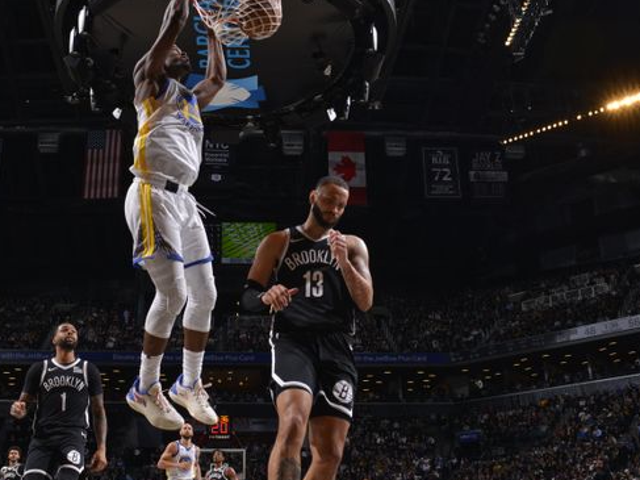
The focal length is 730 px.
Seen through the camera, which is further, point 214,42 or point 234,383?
point 234,383

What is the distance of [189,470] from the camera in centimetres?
1243

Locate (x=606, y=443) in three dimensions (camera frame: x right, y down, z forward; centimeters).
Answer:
(1054, 757, 2848)

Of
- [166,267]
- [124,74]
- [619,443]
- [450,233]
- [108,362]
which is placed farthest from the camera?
[450,233]

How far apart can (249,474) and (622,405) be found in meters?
15.5

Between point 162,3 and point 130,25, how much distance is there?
0.47 m

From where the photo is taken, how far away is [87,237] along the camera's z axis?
39.6 metres

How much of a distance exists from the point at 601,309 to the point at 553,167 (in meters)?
7.07

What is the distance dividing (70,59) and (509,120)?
81.6ft

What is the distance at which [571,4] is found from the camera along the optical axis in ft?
84.0

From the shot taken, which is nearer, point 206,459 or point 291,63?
point 291,63

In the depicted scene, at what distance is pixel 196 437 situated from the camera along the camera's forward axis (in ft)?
109

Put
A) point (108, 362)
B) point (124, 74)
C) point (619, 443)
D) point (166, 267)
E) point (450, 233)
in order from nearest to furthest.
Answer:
point (166, 267) < point (124, 74) < point (619, 443) < point (108, 362) < point (450, 233)

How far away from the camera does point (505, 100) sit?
103 ft

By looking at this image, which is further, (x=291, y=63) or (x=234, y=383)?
(x=234, y=383)

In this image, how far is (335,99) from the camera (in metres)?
9.71

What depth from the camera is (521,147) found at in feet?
101

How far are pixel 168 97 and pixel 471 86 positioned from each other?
2473 cm

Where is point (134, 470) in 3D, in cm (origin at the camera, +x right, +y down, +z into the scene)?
(-804, 999, 3104)

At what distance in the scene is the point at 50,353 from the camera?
3405 centimetres

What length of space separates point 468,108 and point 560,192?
12.7m

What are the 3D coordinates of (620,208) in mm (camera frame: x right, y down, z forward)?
(14880, -1572, 38362)

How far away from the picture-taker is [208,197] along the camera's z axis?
34373 mm
